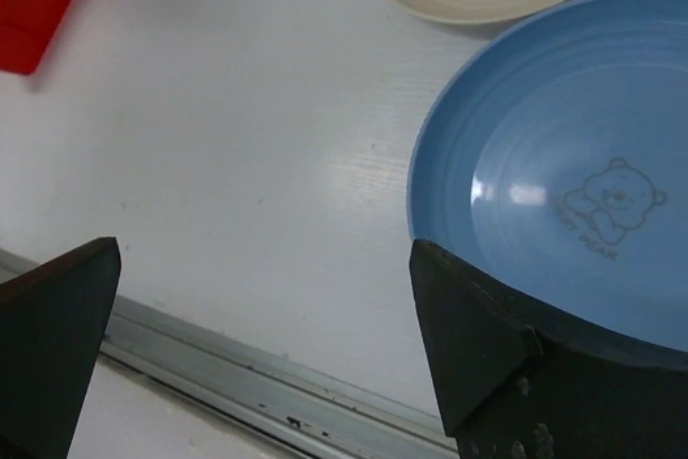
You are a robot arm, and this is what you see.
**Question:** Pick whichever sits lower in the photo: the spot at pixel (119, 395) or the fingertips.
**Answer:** the spot at pixel (119, 395)

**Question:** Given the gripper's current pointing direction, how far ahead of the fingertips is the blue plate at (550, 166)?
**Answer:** around 10.5 centimetres

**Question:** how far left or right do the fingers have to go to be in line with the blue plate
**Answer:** right 15.0 centimetres

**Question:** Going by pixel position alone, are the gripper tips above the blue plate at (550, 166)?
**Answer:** no

